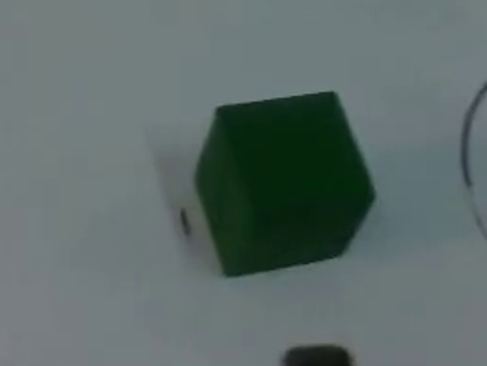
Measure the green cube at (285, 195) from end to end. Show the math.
True span ≈ 6.7 cm
Edge pixels: (269, 99), (298, 265)
Span in the image = √((298 - 269)² + (265 - 99)²) = 169 px
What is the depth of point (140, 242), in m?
0.453
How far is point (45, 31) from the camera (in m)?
0.509
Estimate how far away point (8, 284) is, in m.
0.431
